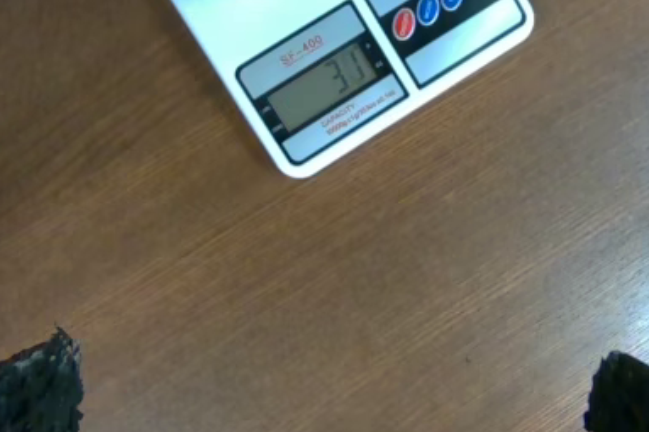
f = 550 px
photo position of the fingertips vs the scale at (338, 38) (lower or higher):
lower
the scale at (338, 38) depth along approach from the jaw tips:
8.0 inches
